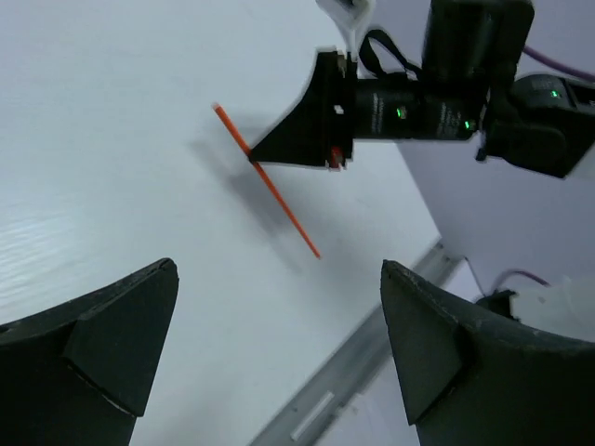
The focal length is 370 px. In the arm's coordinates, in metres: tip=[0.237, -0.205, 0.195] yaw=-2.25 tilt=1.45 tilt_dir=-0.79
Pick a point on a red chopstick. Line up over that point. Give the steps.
Red chopstick: pixel (261, 171)
Where the gripper would land: (108, 339)
Gap right in the image ~ 0.099 m
Gap up in the image ~ 0.186 m
Image right, in the arm's axes = (cos(yaw), sin(yaw)) = (cos(-2.25), sin(-2.25)) = (-0.628, -0.778)
Image up, in the arm's axes = (-sin(yaw), cos(yaw)) = (0.778, -0.628)
Move = gap right * image right + gap up * image up = 0.099 * (-0.628, -0.778) + 0.186 * (0.778, -0.628) = (0.083, -0.194) m
Target = tip + move = (0.237, -0.205) + (0.083, -0.194) = (0.320, -0.399) m
Length of the move = sqrt(0.083**2 + (-0.194)**2) = 0.211 m
Lined up to begin with (within 0.02 m)? 0.211 >= 0.02, so no
